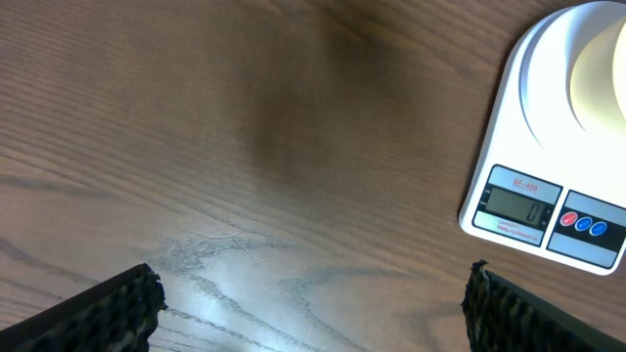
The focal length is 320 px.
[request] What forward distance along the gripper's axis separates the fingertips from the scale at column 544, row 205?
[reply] 0.157 m
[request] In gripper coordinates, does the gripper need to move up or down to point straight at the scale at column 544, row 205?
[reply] down
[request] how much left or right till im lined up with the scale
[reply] 0.193 m to the right
